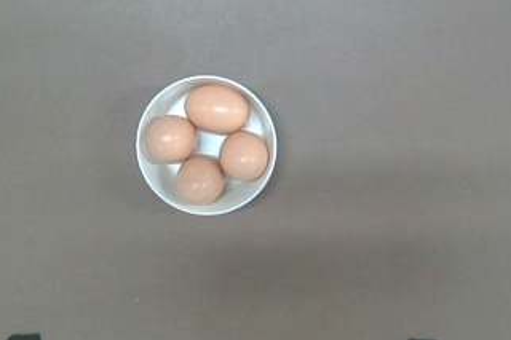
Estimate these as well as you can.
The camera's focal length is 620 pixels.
Which is smaller in real life, the white bowl near <168, 102> or the brown egg near <200, 177>? Answer: brown egg
which way does the brown egg near <200, 177> move in the image to get to the white bowl near <168, 102>, up or down? Answer: up
